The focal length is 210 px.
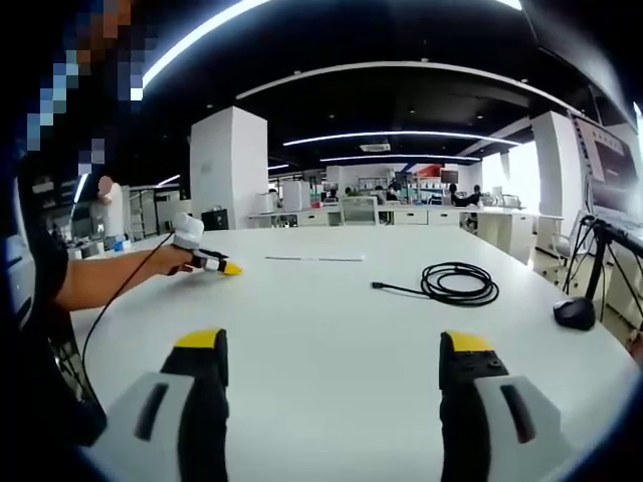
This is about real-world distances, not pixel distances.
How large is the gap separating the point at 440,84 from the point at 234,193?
364.6cm

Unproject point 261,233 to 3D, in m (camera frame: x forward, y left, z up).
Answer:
(1.130, 0.387, 0.047)

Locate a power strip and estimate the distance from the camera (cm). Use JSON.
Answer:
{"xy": [314, 258], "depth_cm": 59.0}

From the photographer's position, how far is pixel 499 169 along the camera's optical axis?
191.09 inches

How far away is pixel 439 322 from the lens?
24.7 centimetres

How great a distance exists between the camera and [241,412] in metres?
0.128

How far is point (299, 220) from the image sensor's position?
8.581ft

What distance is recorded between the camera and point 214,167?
2.807 meters

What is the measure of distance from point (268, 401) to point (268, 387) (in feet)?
0.062

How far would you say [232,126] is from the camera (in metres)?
2.623

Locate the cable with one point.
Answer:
(457,283)

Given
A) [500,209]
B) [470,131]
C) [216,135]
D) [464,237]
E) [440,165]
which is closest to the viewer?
[464,237]

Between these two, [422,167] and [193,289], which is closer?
[193,289]

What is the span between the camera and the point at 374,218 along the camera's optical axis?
2338mm

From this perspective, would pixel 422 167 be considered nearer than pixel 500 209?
No

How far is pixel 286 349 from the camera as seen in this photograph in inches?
8.79

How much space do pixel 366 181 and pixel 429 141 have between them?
234.2 centimetres

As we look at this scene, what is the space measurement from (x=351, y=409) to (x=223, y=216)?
10.337 ft

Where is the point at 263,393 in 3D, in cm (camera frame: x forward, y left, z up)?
(15.5, 6.4, -14.2)
